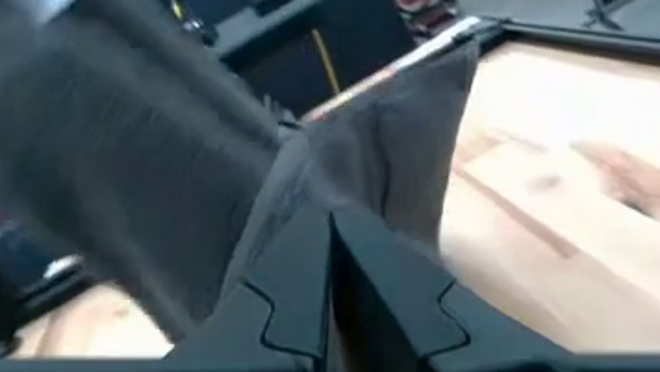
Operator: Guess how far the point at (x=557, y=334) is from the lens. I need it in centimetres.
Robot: Depth: 33.9 cm.
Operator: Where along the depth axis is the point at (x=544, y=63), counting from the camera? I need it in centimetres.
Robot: The camera is 65.4 cm from the point at (x=544, y=63).
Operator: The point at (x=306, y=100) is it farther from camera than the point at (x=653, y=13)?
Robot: no
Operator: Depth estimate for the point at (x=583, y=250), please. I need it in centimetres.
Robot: It's 38.4 cm away.
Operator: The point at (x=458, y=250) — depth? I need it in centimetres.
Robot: 44.4 cm, roughly.
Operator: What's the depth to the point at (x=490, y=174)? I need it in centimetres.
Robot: 51.1 cm.
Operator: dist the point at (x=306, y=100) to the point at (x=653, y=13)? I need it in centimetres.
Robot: Somewhere around 183.9 cm.
